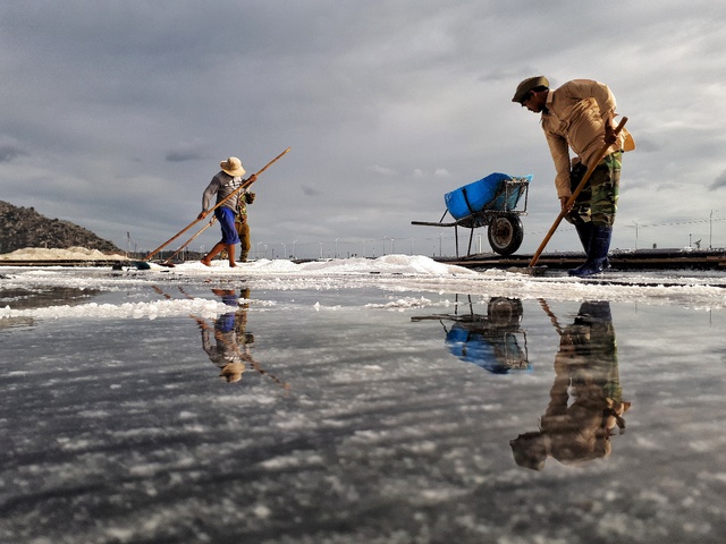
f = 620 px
distance camera to the rubber boot at (596,253) - 454 cm
sensor-to-long wooden pole at (574,196) distance - 462 cm
camera depth of the surface at (684,261) - 617 cm
depth reading for the surface at (581,211) - 485 cm
the surface at (687,264) depth estimate - 619 cm
measured depth of the surface at (580,200) - 479 cm
